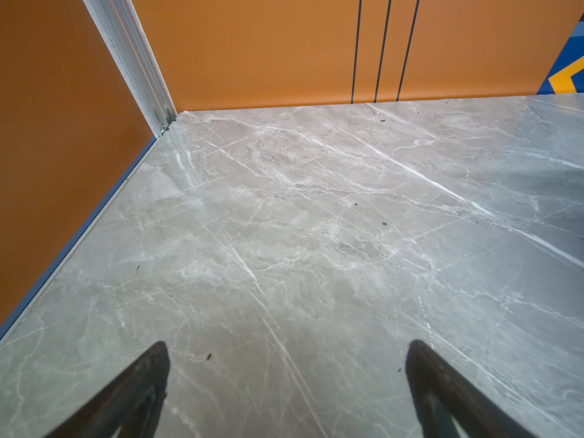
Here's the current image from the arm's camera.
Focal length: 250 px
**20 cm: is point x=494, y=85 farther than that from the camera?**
yes

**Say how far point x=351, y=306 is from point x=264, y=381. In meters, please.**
They're about 0.076 m apart.

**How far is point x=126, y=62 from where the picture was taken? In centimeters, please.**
That's 37.7 cm.

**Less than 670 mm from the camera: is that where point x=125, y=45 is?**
yes

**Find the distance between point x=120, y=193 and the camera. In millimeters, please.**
Maybe 295 mm.

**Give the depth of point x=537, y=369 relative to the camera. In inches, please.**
That's 5.8 in.

